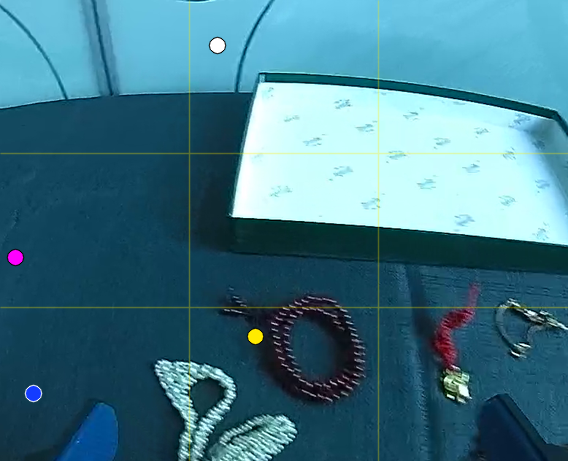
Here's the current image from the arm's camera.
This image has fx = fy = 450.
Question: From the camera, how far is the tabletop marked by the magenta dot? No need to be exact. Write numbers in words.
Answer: Twelve inches

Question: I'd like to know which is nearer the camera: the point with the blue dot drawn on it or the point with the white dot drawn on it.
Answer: The point with the blue dot drawn on it

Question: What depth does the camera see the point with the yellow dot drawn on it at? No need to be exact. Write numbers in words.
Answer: Eleven inches

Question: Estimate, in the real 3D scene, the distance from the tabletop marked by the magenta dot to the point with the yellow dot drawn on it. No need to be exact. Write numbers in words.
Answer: Eight inches

